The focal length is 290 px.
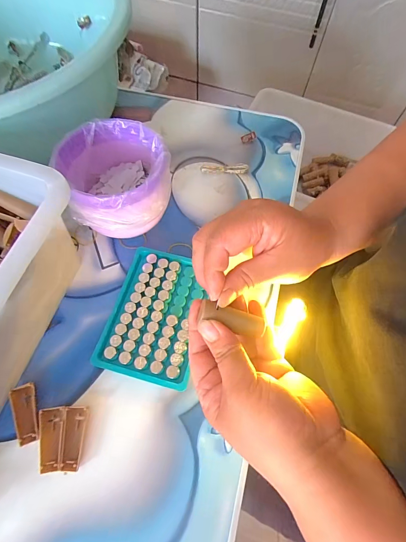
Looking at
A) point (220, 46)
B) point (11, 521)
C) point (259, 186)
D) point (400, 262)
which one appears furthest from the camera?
point (220, 46)

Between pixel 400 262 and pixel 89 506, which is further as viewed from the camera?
pixel 89 506

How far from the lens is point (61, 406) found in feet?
0.871

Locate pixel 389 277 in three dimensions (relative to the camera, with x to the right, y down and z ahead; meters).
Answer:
(0.127, 0.004, 0.199)

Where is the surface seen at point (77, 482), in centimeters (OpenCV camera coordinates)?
(-10.6, 17.8, 24.7)

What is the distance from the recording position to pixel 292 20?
32.69 inches

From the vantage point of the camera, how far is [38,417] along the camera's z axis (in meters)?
0.262

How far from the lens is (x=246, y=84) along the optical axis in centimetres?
103.5

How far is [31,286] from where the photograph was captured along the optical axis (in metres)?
0.257

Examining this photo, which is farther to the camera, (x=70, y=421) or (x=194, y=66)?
(x=194, y=66)

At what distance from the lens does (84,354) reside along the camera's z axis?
0.289 metres

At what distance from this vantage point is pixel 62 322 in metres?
0.305

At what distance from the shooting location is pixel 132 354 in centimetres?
28.3

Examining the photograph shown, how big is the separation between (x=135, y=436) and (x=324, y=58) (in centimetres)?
108.9

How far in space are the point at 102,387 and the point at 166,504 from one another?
0.110m

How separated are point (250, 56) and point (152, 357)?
105.6cm

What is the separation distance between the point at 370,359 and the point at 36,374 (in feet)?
0.942

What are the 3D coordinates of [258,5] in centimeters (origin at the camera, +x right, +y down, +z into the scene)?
(15.6, -75.4, 83.2)

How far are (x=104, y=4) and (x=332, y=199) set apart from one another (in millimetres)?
414

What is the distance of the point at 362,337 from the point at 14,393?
11.86 inches

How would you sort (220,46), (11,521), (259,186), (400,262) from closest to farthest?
(400,262), (11,521), (259,186), (220,46)

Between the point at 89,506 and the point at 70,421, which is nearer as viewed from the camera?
the point at 89,506

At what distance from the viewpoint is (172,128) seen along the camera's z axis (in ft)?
1.405
